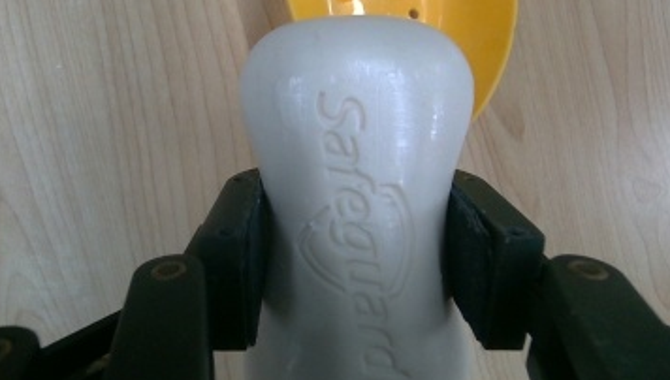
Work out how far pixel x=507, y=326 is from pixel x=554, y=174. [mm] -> A string stretched from pixel x=507, y=326 to pixel x=554, y=174 would measure 144 millimetres.
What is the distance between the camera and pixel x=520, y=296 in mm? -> Pixel x=520, y=296 has a depth from the camera of 71 millimetres.
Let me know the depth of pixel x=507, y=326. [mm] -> Pixel x=507, y=326 has a depth from the camera of 72 millimetres.
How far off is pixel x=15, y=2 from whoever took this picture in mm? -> Looking through the camera, pixel x=15, y=2 is about 158 millimetres away.
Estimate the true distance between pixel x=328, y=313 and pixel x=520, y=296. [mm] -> The real-world distance between pixel x=328, y=313 and pixel x=520, y=296 is approximately 33 millimetres.
